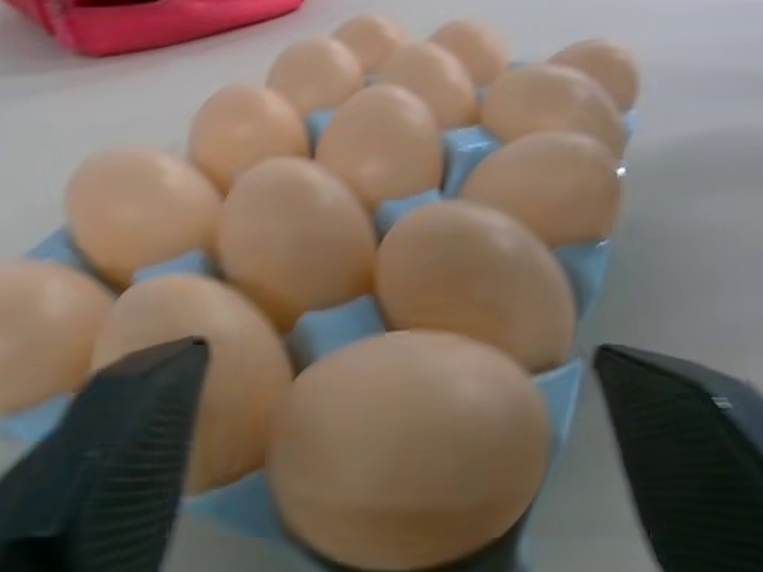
**In the real world, how wide is the corner egg at (410,449) (meters)?**
~0.043 meters

**Tell me the distance from the viewpoint to the corner egg at (410,449). Measure in meters.**
~0.083 meters

